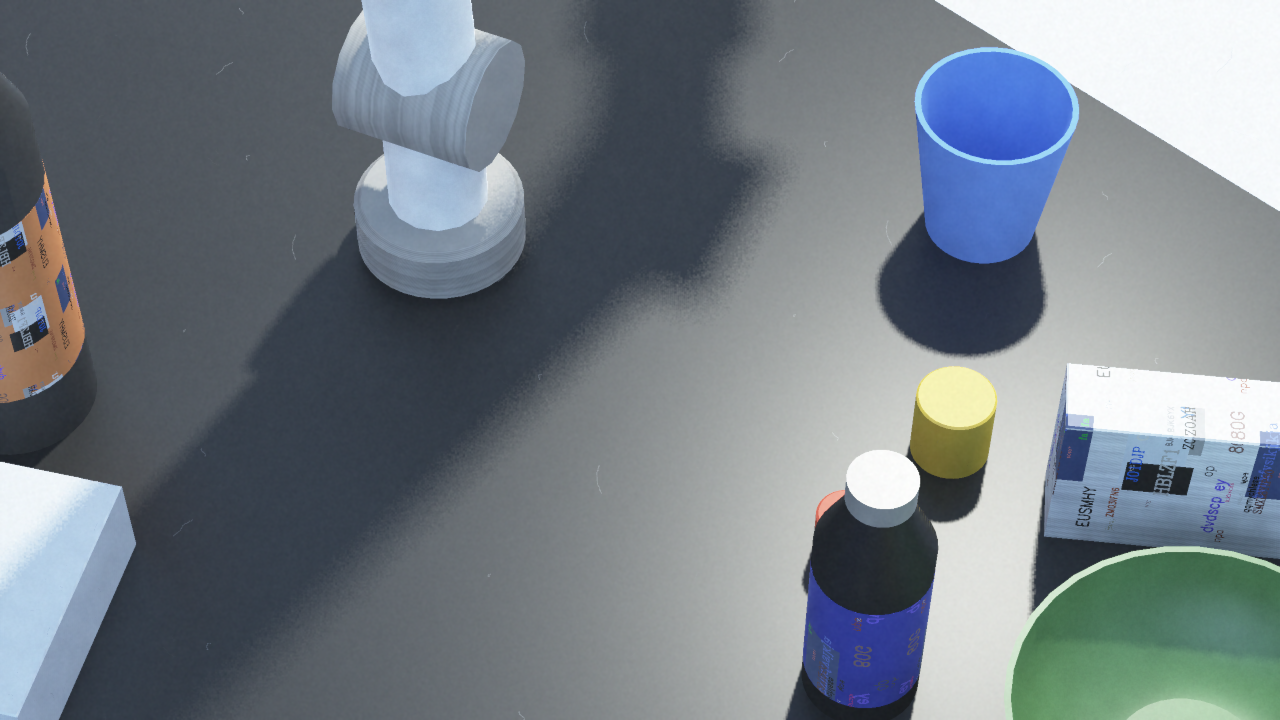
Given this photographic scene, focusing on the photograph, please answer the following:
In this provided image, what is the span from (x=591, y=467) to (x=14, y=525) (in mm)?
270

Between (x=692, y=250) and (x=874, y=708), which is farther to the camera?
(x=692, y=250)

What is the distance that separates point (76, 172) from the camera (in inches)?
55.65

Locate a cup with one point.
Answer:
(991,125)

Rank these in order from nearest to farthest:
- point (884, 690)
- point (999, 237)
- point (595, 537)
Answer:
point (884, 690)
point (595, 537)
point (999, 237)

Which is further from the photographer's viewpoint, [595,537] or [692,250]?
[692,250]

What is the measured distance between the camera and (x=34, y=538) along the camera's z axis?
1210mm

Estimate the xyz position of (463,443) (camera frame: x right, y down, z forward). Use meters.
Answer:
(-0.085, 0.040, 1.302)

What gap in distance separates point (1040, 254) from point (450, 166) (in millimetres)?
306

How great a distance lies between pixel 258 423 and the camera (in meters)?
1.310

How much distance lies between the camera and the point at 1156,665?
1.214m

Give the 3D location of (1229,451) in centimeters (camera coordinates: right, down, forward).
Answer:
(26.2, 4.1, 120.1)

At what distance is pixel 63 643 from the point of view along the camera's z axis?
119.2cm

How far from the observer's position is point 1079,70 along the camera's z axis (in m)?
2.330

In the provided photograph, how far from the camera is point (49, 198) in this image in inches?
47.87

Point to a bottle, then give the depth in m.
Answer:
(869, 593), 1.123 m

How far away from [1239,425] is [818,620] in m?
0.211

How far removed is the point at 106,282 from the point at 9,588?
0.223 m

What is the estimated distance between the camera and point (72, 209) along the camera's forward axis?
139.7 centimetres
